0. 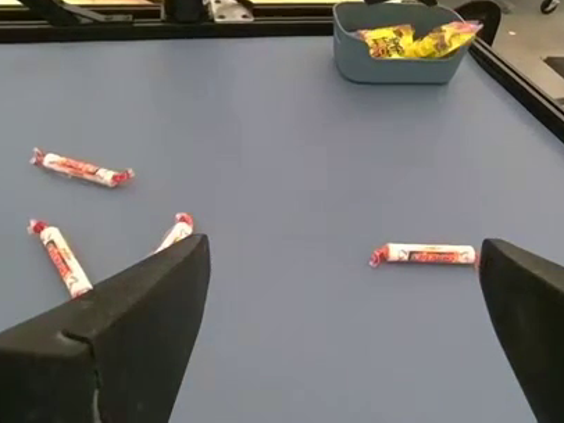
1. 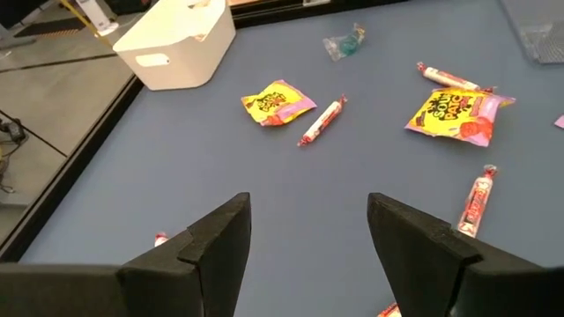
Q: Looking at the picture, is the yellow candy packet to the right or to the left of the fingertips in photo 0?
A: right
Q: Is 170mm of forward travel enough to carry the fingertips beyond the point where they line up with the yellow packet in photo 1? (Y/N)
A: N
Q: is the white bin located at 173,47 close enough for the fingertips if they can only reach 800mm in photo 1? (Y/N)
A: Y
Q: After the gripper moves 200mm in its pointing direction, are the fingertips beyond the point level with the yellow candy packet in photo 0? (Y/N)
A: N
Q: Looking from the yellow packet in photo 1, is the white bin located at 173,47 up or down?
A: up
